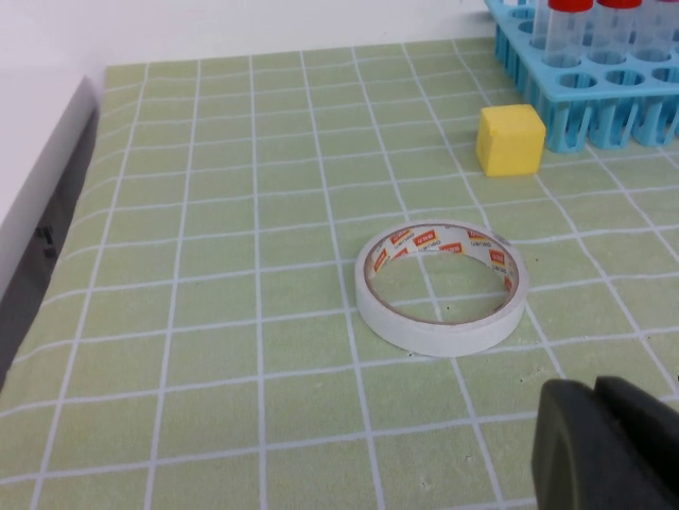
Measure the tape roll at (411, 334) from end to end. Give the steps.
True size ≈ 9.4 cm
Opposite edges: (355, 288), (527, 288)
Size in pixels = 527 - 355 = 172 px
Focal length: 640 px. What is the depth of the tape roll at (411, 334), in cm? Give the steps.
Distance = focal length · true size / size in pixels = 640 · 9.4 / 172 = 35.0 cm
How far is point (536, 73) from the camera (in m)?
0.49
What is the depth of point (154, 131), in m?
0.56
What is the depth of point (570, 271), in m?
0.39
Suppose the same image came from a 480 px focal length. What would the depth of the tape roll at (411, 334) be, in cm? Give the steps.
Distance = focal length · true size / size in pixels = 480 · 9.4 / 172 = 26.2 cm
